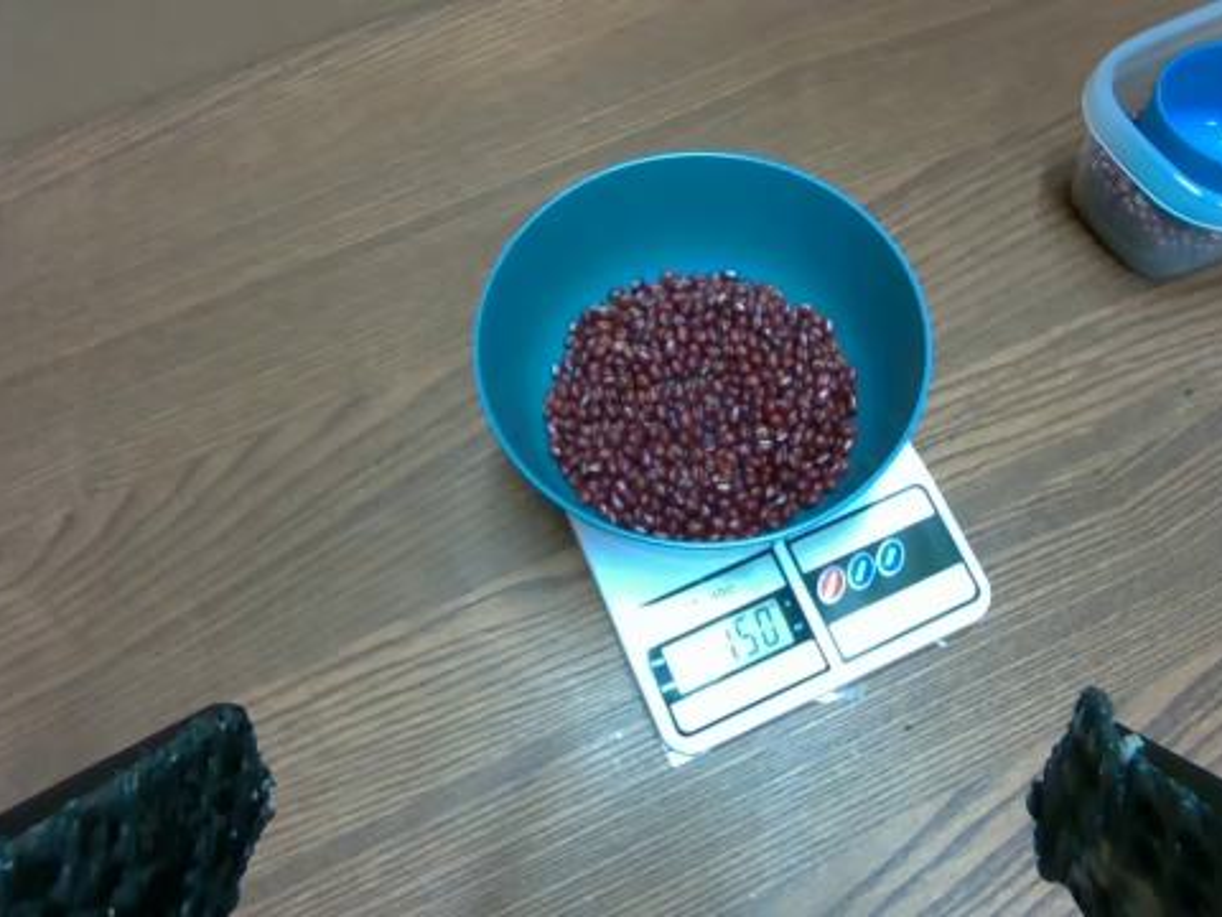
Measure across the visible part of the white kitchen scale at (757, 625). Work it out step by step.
Actual size ≈ 15.2 cm
Edge pixels: (621, 644), (941, 498)
Size in pixels = √((941 - 621)² + (644 - 498)²) = 352 px
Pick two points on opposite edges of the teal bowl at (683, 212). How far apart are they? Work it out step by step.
Actual size ≈ 16.7 cm
Edge pixels: (474, 350), (933, 350)
Size in pixels = 933 - 474 = 459 px
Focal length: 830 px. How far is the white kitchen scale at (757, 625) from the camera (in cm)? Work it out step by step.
Distance from the camera = focal length × actual size / size in pixels = 830 × 15.2 / 352 = 35.8 cm
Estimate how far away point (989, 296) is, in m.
0.428
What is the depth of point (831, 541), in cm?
35.5
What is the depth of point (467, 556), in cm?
37.6
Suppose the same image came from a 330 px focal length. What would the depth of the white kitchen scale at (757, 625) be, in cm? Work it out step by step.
Distance from the camera = focal length × actual size / size in pixels = 330 × 15.2 / 352 = 14.2 cm
